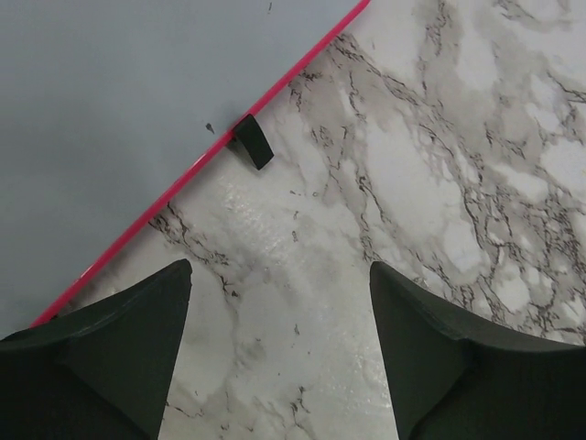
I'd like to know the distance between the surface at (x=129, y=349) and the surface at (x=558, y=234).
26.1cm

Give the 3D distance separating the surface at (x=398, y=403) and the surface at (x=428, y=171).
15.7cm

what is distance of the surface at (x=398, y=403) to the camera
11.1cm

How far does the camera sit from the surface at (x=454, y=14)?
24.5cm

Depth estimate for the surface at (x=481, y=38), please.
24.6cm

